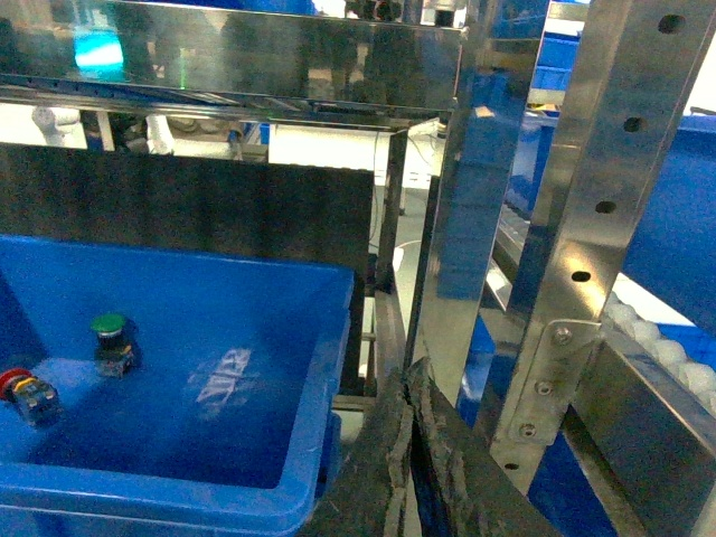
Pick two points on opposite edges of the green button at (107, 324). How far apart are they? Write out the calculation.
Real size ≈ 3.9 cm
Endpoints: (91, 324), (124, 324)
Size in pixels = 124 − 91 = 33 px
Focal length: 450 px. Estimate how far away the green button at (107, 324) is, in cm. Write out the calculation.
Depth = focal length × real size ÷ size in pixels = 450 × 3.9 ÷ 33 = 53.2 cm
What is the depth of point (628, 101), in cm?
24.6
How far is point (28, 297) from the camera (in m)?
0.56
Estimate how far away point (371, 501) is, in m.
0.06
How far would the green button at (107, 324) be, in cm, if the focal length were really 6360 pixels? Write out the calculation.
Depth = focal length × real size ÷ size in pixels = 6360 × 3.9 ÷ 33 = 751.6 cm
